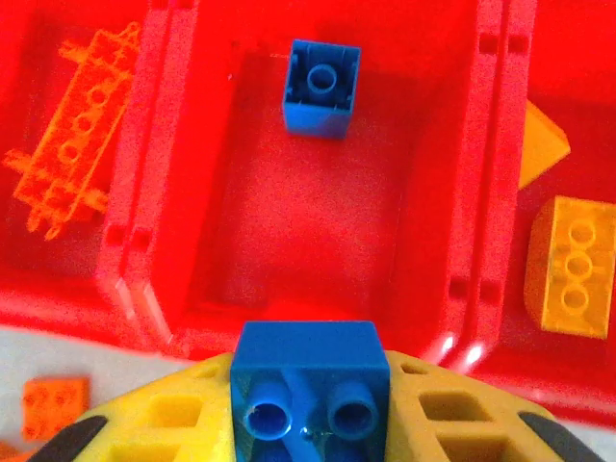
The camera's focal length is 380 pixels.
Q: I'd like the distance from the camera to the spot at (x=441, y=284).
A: 13.4 centimetres
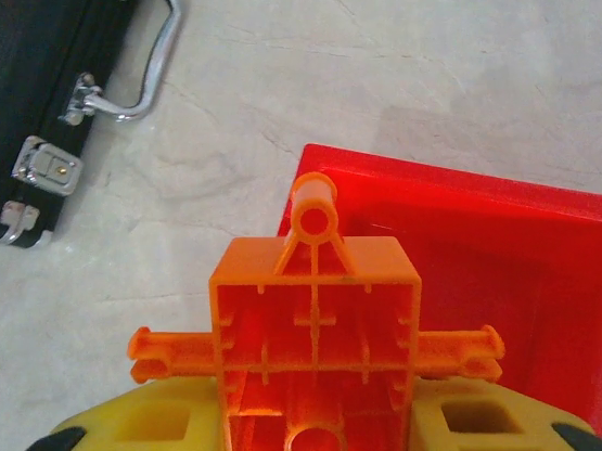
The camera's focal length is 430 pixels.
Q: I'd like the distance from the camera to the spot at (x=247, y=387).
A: 7.5 centimetres
